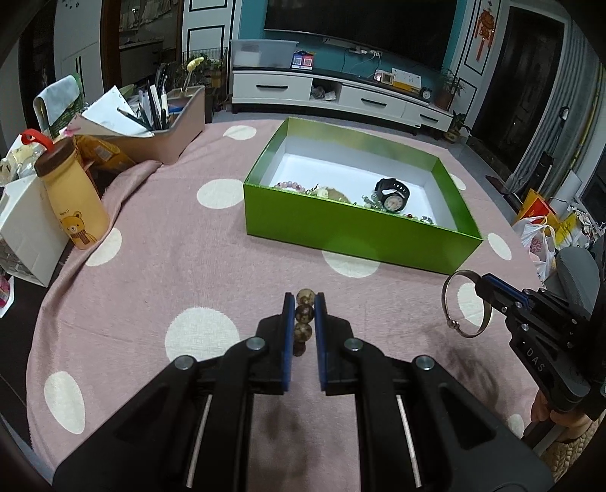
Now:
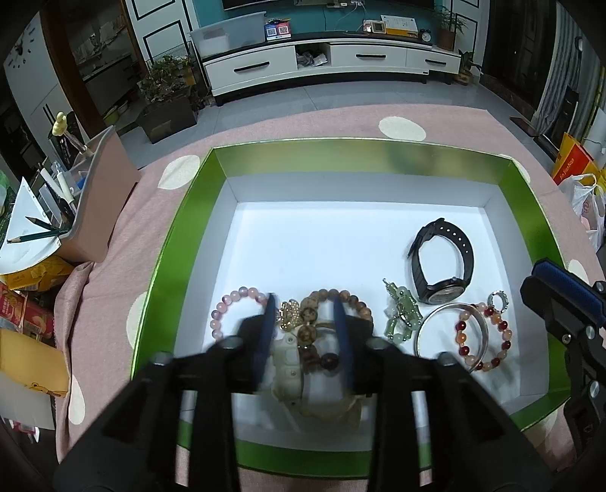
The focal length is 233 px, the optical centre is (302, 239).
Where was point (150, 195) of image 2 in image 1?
[217, 138]
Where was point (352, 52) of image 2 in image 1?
[358, 95]
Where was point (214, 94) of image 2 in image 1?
[233, 101]
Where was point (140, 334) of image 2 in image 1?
[260, 159]
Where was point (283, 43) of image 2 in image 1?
[304, 73]
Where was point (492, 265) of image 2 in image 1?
[424, 209]
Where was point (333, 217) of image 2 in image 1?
[337, 169]
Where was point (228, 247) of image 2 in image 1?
[280, 168]
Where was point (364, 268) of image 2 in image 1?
[352, 190]
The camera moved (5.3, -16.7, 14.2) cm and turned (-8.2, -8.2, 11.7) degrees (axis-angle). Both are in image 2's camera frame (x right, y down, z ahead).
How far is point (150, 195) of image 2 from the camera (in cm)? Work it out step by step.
In image 1: (217, 138)
Lens distortion: too large to triangulate
Depth ≈ 26.5 cm
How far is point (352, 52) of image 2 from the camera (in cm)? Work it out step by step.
In image 1: (358, 95)
Lens distortion: too large to triangulate
Depth ≈ 118.1 cm
